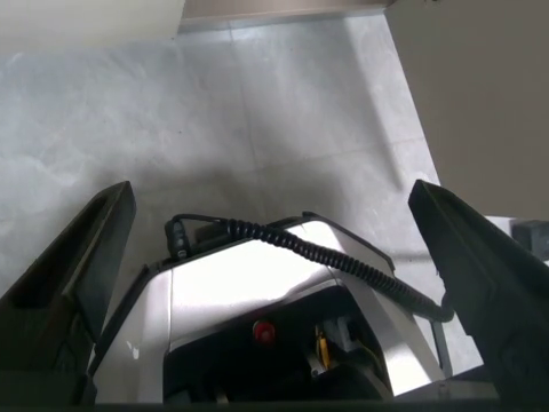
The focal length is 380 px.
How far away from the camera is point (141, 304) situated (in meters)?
0.43

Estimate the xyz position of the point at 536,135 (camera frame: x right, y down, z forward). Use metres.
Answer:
(0.353, -0.095, 0.527)

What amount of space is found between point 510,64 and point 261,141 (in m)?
0.40

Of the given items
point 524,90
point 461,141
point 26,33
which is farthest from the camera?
point 461,141

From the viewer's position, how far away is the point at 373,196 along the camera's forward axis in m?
0.80

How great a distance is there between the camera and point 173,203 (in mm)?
656

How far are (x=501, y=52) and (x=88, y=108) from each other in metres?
0.62

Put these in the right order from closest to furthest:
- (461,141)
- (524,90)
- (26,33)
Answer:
(26,33)
(524,90)
(461,141)

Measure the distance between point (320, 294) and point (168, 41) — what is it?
1.601 feet

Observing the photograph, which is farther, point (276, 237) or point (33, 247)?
point (33, 247)

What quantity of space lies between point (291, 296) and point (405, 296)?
167 millimetres

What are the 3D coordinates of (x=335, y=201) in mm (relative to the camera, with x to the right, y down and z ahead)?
(121, -8, 772)

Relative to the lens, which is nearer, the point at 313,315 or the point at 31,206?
the point at 313,315

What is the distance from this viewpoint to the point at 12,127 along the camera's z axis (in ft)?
1.82

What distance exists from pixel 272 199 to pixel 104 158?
1.026ft

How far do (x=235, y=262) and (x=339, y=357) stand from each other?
18.3 centimetres

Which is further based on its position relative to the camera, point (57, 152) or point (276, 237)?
point (57, 152)

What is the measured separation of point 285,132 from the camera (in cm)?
72.5

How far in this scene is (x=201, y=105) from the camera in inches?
26.08

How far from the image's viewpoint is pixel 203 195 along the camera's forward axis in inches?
26.53

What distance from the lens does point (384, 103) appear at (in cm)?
80.2

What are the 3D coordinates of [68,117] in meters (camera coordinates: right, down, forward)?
(-0.340, -0.146, 0.583)

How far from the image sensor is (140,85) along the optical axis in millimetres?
620
